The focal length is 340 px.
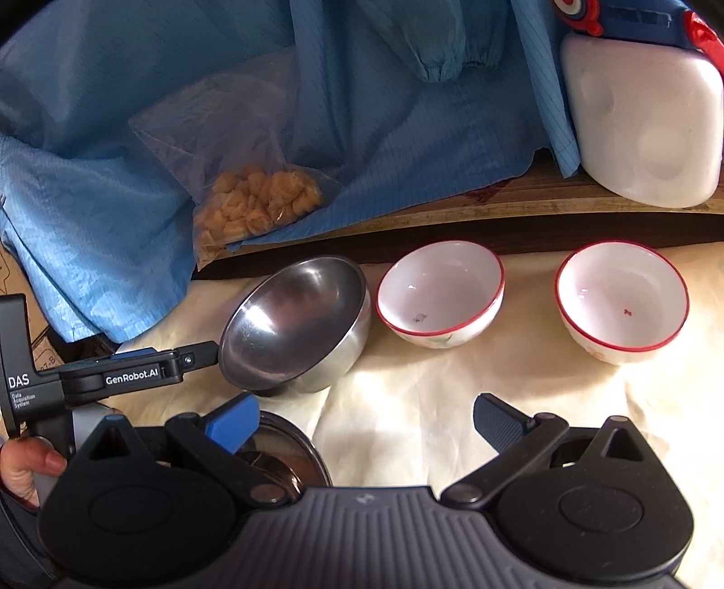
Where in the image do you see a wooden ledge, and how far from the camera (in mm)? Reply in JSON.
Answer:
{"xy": [498, 213], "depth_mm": 207}

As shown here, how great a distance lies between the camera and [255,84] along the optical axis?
10.41 inches

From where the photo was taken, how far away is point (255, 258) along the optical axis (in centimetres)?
38.2

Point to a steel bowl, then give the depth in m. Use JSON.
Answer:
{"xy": [297, 324], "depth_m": 0.270}

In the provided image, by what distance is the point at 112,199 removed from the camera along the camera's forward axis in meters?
0.303

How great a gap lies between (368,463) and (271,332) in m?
0.137

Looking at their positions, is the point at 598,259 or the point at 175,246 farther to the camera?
the point at 175,246

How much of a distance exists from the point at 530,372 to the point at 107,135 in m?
0.492

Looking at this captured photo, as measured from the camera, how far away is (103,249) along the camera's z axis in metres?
0.321

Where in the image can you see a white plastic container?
(643, 118)

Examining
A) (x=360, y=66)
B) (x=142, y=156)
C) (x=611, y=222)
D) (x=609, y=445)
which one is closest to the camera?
(x=609, y=445)

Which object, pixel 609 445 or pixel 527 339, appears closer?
pixel 609 445

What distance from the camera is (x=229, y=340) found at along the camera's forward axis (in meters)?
0.256

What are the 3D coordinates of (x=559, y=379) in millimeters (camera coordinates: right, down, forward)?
(113, 38, 171)

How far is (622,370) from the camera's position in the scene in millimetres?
153

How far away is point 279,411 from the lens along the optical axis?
24.1 centimetres

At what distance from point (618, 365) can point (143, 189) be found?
49.0 centimetres

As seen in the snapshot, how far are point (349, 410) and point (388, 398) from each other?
2.8cm

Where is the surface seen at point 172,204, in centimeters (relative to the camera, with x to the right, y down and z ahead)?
(-24.4, -13.8, 35.6)

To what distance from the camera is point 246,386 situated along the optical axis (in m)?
0.215
